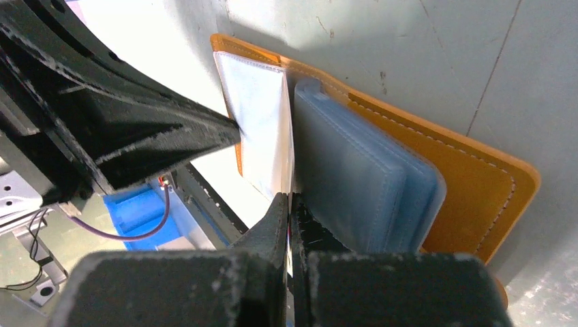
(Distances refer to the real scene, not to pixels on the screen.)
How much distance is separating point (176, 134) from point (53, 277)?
0.90 meters

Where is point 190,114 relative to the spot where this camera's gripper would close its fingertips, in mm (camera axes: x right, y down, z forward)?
(-57, -46, 17)

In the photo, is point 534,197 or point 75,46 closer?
point 534,197

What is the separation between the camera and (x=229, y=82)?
165mm

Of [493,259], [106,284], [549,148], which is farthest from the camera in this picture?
[493,259]

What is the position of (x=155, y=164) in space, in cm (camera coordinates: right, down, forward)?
(-8.4, 0.0, 17.9)

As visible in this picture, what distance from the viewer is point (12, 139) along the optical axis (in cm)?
13.1

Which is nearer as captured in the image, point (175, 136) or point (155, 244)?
point (175, 136)

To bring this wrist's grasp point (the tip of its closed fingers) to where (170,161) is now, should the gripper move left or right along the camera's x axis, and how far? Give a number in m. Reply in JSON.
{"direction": "left", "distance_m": 0.074}

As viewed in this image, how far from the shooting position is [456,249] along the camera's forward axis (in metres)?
0.09

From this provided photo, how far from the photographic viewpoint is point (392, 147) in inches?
3.21

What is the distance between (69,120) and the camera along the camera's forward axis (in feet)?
0.47

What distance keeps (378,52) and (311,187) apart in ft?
0.19

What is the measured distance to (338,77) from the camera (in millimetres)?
111

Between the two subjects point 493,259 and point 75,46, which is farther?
point 75,46

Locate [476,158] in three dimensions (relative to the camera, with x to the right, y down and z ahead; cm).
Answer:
(5.1, -0.2, 8.0)

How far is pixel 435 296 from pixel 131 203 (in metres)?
0.76

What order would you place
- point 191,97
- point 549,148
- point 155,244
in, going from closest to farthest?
point 549,148 < point 191,97 < point 155,244

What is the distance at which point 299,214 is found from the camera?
11.0 cm

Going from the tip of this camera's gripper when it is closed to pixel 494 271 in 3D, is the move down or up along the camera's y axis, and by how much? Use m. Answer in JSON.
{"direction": "down", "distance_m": 0.017}

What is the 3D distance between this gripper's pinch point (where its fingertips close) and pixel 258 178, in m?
0.05

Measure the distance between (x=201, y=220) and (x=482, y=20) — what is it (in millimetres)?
404

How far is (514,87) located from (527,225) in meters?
0.04

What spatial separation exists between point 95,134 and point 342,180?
139mm

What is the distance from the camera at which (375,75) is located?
98 millimetres

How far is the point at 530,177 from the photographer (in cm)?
7.2

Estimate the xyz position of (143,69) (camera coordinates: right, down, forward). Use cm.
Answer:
(-17.8, -11.5, 35.1)
